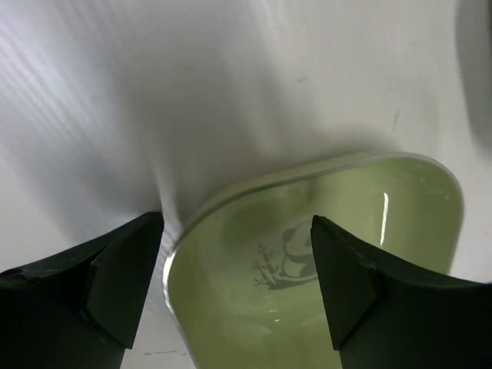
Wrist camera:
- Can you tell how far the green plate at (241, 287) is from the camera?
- 17.8 cm
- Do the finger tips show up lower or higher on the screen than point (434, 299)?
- higher
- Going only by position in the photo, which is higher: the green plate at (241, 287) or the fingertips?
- the fingertips
